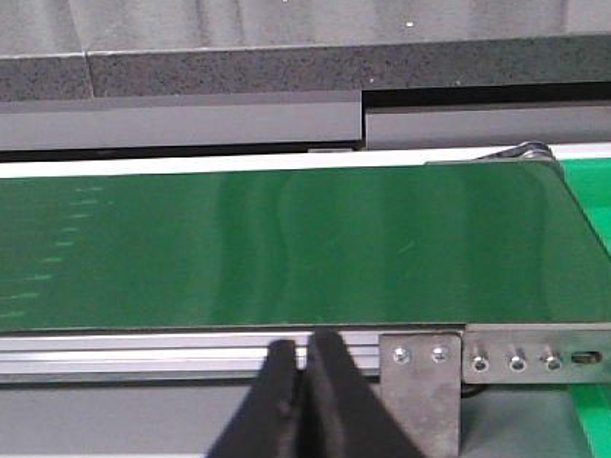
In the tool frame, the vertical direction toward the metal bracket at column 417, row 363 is down.
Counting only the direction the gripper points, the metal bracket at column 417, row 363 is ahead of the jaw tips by 15.8 cm.
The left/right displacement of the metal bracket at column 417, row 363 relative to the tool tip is 4.5 cm right.
